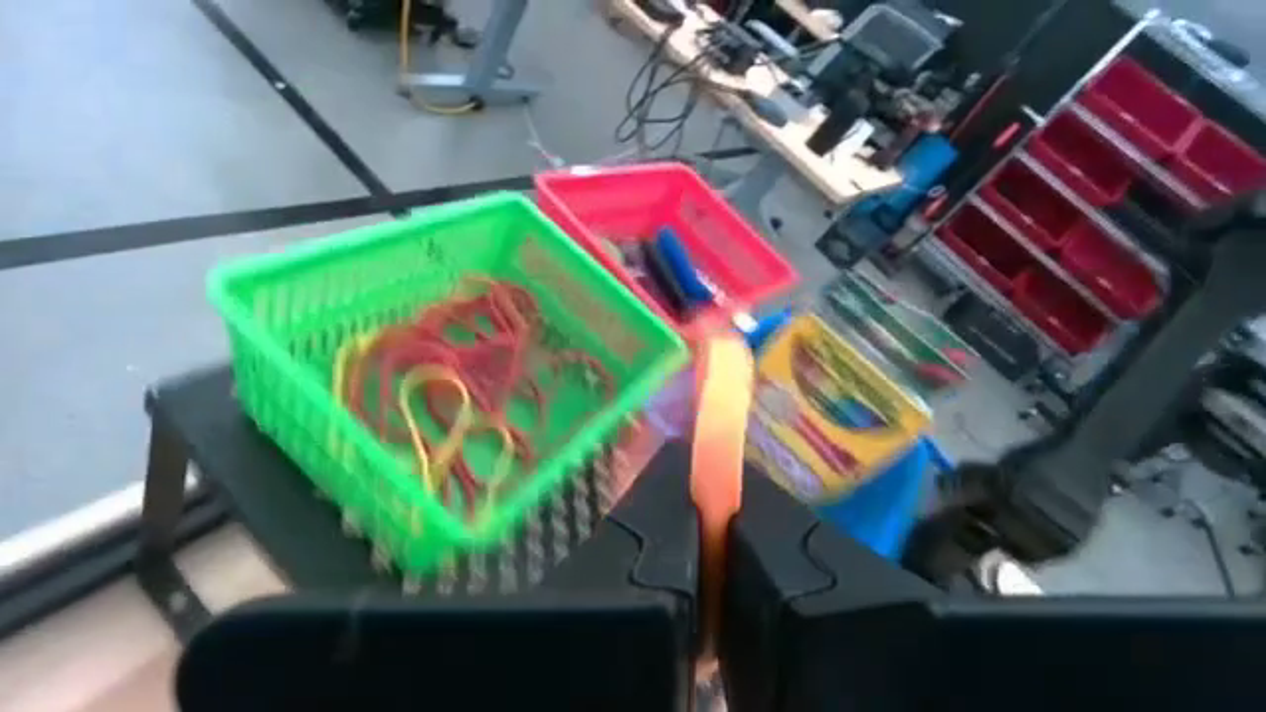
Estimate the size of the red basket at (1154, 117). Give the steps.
Actual span ≈ 51.4 cm
Edges: (1101, 75), (1181, 139)
Apparent span = √((1181 - 1101)² + (139 - 75)²) = 102 px
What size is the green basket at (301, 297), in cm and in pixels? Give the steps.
Actual span ≈ 11.6 cm
Edges: (327, 239), (562, 482)
Apparent span = √((562 - 327)² + (482 - 239)²) = 338 px
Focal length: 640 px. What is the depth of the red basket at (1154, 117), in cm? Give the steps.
Depth = focal length · actual span / apparent span = 640 · 51.4 / 102 = 322.5 cm
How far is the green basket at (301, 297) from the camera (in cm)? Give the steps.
Depth = focal length · actual span / apparent span = 640 · 11.6 / 338 = 22.0 cm
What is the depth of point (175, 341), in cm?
126.4
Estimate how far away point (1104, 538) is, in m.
2.865
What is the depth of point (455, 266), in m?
0.291
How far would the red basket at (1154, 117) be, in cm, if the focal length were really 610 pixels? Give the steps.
Depth = focal length · actual span / apparent span = 610 · 51.4 / 102 = 307.4 cm
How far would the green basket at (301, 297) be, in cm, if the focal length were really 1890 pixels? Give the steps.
Depth = focal length · actual span / apparent span = 1890 · 11.6 / 338 = 64.9 cm
